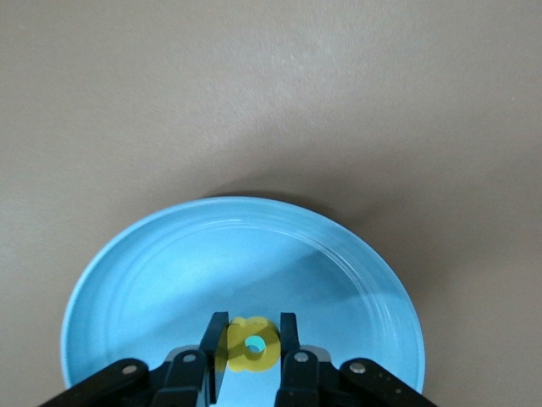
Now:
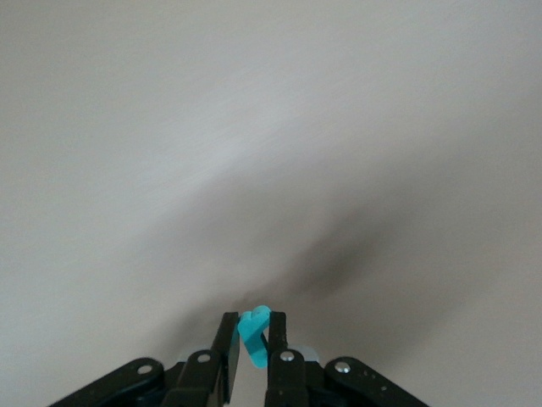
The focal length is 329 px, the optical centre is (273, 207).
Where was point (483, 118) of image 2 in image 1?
out of view
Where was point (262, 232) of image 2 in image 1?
out of view
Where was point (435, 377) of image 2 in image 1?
out of view
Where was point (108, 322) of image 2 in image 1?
[375, 58]
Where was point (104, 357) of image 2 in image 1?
[359, 99]
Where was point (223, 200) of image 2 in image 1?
out of view
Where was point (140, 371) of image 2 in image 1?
on the gripper
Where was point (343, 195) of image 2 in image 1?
out of view
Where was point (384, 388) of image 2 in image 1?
on the gripper
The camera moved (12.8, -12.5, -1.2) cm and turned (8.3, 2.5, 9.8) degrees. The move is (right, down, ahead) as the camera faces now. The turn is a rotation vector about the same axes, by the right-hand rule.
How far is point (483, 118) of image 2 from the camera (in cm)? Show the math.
Same point in image 1: out of view, so can't triangulate
Estimated depth ~ 18.7 cm
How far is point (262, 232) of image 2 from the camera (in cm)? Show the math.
Same point in image 1: out of view, so can't triangulate
Estimated depth ~ 18.8 cm
